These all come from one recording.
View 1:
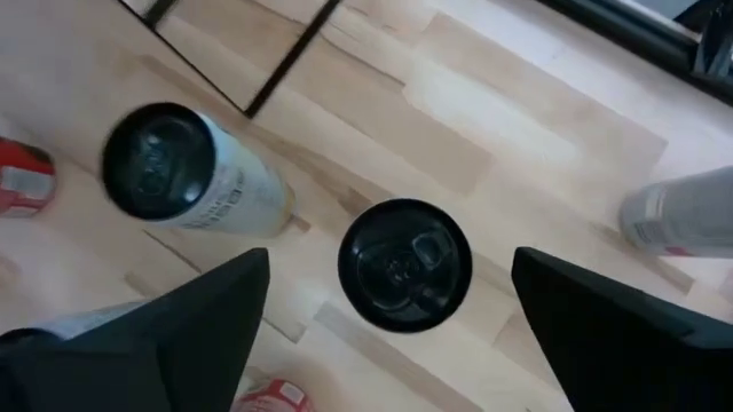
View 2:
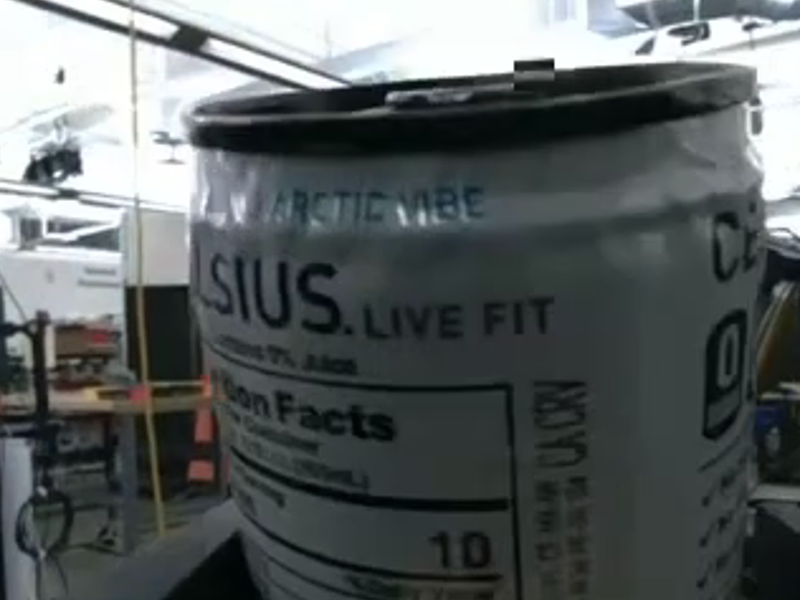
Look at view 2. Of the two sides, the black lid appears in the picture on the right.
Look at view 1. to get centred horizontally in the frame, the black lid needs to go right.
